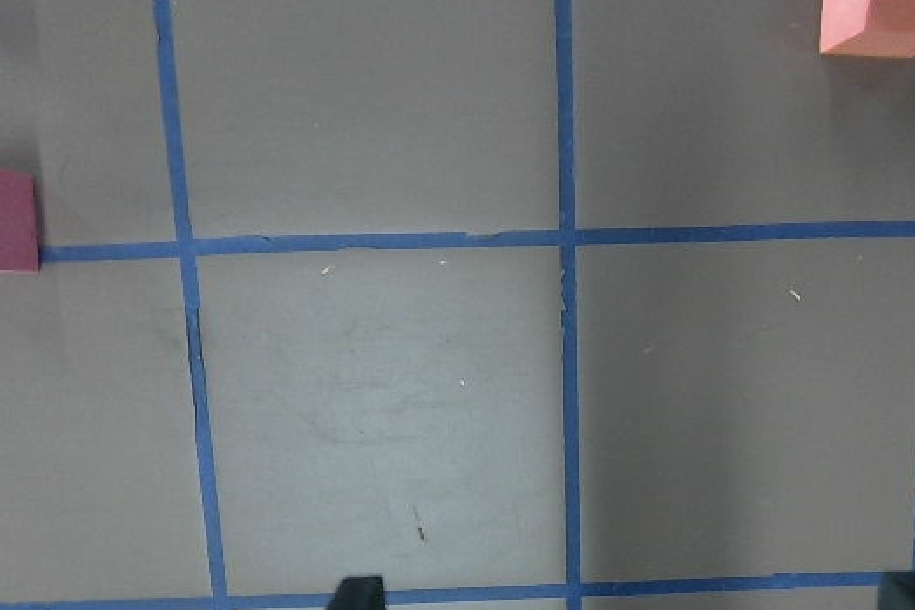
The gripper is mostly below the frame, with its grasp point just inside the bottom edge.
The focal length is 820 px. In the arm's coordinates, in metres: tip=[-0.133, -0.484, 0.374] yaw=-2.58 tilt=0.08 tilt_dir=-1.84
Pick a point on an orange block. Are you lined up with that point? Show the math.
Orange block: at (889, 16)
Where the gripper would land: (570, 359)
Offset right in the image ≈ 0.175 m
Offset up in the image ≈ 0.194 m
Image right, in the arm's axes = (cos(yaw), sin(yaw)) = (cos(-2.58), sin(-2.58)) = (-0.846, -0.533)
Image up, in the arm's axes = (-sin(yaw), cos(yaw)) = (0.533, -0.846)
Move = offset right × image right + offset up × image up = 0.175 × (-0.846, -0.533) + 0.194 × (0.533, -0.846) = (-0.045, -0.257) m
Target = tip + move = (-0.133, -0.484) + (-0.045, -0.257) = (-0.178, -0.741) m
Distance to move = √((-0.045)² + (-0.257)²) = 0.261 m
Lined up (within 0.02 m)? 0.261 ≥ 0.02, so no
